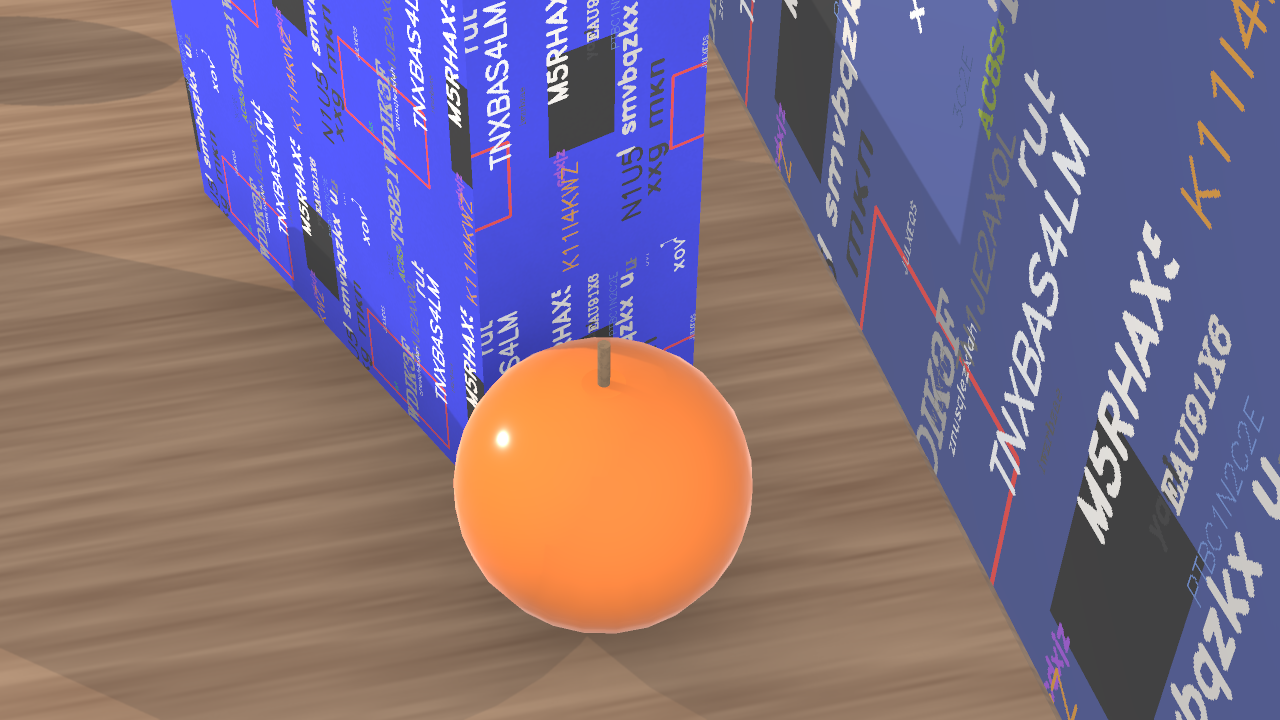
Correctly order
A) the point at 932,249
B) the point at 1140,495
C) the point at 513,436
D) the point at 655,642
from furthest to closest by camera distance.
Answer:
1. the point at 932,249
2. the point at 1140,495
3. the point at 655,642
4. the point at 513,436

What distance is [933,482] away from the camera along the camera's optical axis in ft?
1.396

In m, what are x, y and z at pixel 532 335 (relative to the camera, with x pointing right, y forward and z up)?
(-0.023, 0.393, 0.005)

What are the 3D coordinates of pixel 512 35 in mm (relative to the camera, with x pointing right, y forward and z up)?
(-23, 342, 60)

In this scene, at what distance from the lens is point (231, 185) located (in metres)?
0.480

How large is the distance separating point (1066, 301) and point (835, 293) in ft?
0.188

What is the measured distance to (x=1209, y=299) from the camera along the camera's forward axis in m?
0.391

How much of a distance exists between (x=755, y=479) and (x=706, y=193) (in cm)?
10.8

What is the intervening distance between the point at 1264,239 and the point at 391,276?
0.602ft

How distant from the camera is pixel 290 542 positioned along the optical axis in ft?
1.341

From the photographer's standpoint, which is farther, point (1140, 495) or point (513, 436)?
point (1140, 495)

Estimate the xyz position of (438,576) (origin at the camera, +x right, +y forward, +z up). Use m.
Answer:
(-0.043, 0.402, -0.047)

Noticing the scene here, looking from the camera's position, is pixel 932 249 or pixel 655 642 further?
pixel 932 249

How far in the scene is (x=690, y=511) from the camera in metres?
0.359

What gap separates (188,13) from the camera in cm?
45.4

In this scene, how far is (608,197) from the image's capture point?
1.258ft

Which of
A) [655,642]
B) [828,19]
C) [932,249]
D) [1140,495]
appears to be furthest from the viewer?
[828,19]

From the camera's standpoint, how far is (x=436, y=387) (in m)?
0.416

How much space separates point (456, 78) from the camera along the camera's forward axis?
0.345 m

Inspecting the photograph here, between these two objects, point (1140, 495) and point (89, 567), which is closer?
point (89, 567)

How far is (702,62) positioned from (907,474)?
111mm

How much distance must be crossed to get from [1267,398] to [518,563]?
0.153 meters

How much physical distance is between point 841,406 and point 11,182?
234 mm
